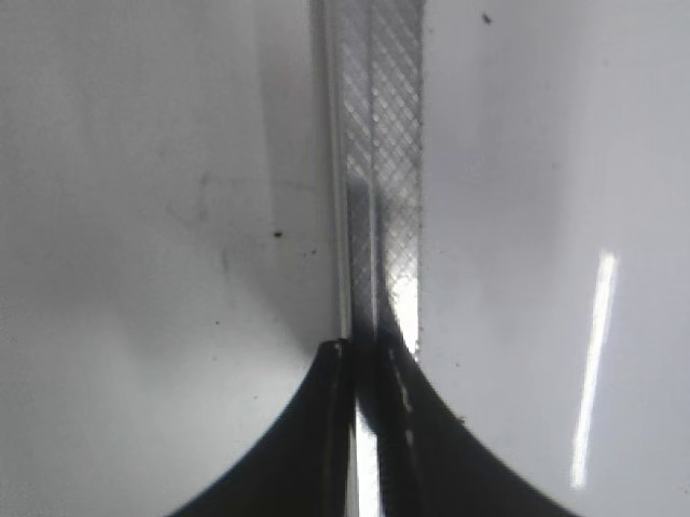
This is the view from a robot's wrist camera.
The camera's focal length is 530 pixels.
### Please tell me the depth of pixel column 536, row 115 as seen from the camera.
11.0 centimetres.

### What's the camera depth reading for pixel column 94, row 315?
11.4 centimetres.

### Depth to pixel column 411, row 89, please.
10.7 centimetres.

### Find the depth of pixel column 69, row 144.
10.3 centimetres.

